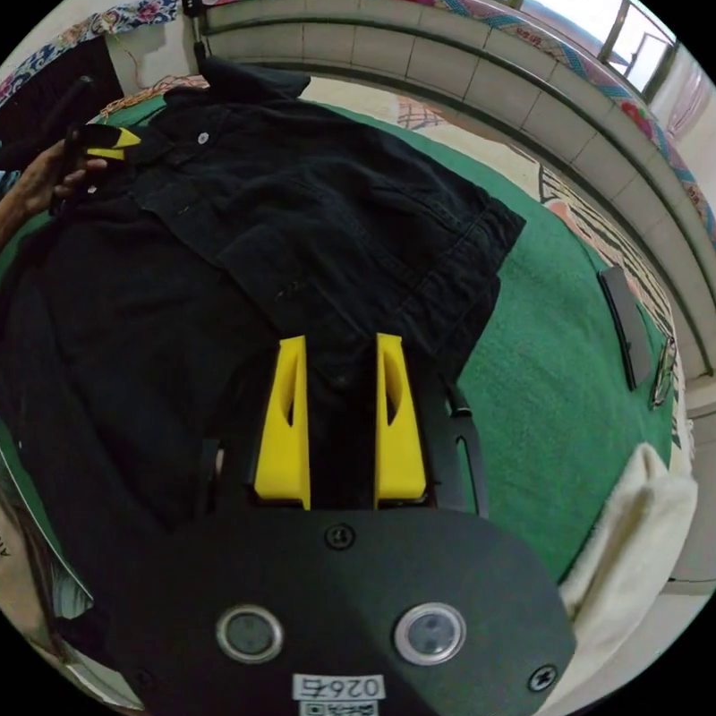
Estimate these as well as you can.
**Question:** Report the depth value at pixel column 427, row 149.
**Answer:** Roughly 28.2 centimeters from the viewpoint.

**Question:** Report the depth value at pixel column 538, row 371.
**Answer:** Roughly 22.0 centimeters from the viewpoint.

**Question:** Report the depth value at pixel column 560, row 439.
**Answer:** Roughly 20.5 centimeters from the viewpoint.

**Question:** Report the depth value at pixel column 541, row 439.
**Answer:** Roughly 20.2 centimeters from the viewpoint.

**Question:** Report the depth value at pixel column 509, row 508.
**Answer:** Roughly 18.3 centimeters from the viewpoint.

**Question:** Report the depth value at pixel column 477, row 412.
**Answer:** Roughly 20.0 centimeters from the viewpoint.

